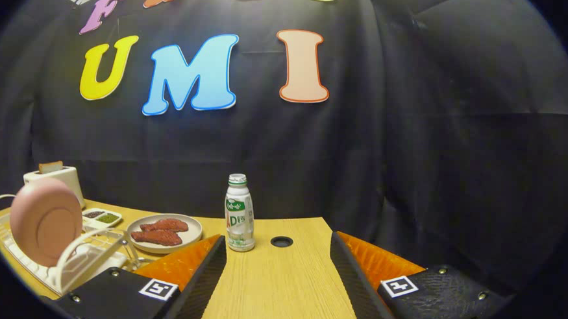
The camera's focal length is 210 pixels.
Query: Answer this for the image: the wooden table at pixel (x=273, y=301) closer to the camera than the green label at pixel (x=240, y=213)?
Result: yes
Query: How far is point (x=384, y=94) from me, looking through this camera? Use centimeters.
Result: about 64.0 centimeters
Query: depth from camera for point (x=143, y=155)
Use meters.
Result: about 0.589 meters
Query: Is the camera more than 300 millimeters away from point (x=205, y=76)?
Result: yes
